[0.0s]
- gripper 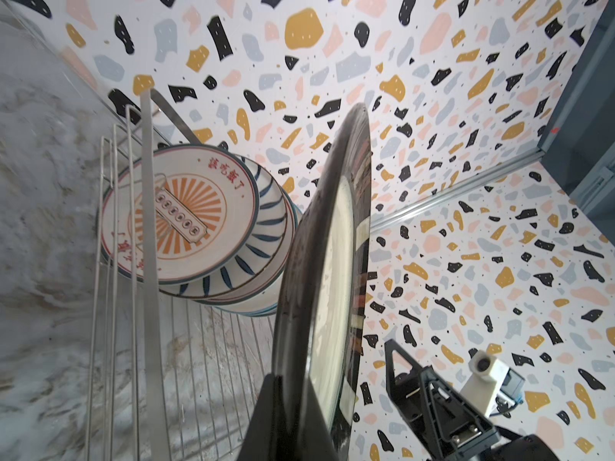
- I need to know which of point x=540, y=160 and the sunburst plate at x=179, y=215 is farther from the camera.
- Point x=540, y=160
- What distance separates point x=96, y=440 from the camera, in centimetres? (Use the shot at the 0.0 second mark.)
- 19.4cm
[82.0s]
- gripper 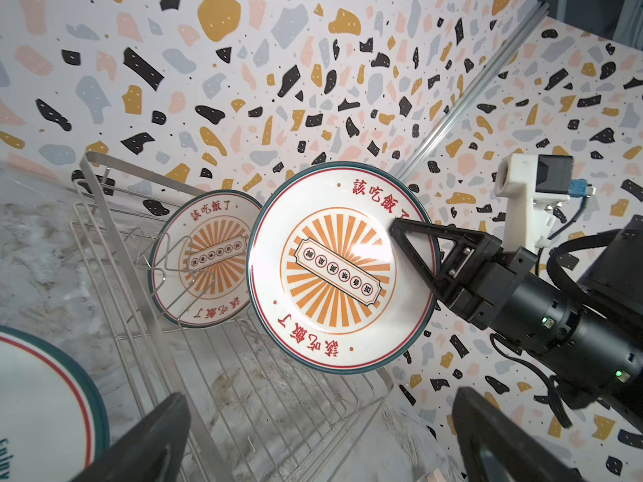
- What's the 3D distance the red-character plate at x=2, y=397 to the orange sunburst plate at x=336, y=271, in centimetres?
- 25.9cm
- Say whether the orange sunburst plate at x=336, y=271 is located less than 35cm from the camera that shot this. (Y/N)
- Y
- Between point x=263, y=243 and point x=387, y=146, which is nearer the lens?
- Point x=263, y=243
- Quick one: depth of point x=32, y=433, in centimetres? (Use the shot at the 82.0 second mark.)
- 17.6cm
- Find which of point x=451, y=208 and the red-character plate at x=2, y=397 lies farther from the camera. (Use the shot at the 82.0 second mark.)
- Point x=451, y=208
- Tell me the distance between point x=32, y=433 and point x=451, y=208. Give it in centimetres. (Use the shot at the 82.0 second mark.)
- 88.3cm
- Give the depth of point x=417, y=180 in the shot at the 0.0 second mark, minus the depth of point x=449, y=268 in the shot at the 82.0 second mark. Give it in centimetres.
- 61.2cm
